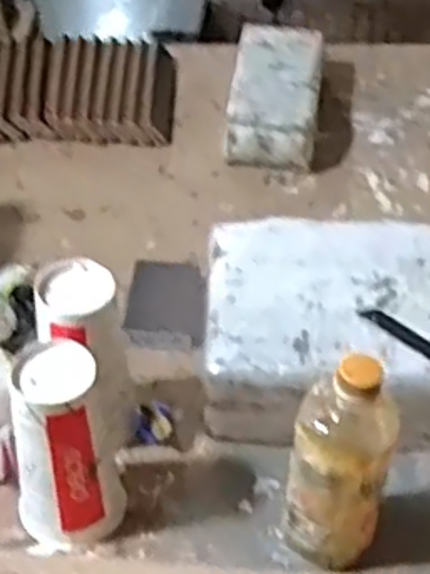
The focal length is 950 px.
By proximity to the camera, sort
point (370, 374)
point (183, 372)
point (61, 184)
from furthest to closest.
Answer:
point (61, 184) → point (183, 372) → point (370, 374)

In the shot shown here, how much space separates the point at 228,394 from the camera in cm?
79.9

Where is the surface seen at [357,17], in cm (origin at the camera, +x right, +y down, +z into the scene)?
(37.9, -71.9, 259.5)

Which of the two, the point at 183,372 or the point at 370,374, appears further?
the point at 183,372

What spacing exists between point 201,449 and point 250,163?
0.420 m

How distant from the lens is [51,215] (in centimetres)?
108.6

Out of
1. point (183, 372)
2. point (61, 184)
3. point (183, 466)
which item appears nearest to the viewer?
point (183, 466)

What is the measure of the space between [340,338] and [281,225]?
0.558ft

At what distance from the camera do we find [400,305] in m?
0.831

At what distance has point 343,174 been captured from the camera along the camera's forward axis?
1131 millimetres

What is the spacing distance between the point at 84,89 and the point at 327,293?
1.659 feet

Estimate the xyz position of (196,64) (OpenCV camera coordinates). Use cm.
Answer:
(-2.5, -29.2, 126.2)

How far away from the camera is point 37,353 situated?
0.714 metres

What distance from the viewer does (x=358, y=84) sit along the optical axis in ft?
4.201

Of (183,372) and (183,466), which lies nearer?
(183,466)

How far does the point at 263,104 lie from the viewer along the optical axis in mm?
1140

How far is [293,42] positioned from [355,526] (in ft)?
2.359

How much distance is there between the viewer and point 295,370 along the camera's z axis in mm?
790

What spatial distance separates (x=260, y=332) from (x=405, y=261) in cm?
16.3

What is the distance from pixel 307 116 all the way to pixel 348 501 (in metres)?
0.568

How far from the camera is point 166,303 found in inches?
39.21

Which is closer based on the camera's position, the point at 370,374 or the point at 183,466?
the point at 370,374

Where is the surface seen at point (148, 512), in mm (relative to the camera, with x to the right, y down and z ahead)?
(-56, 189, 783)
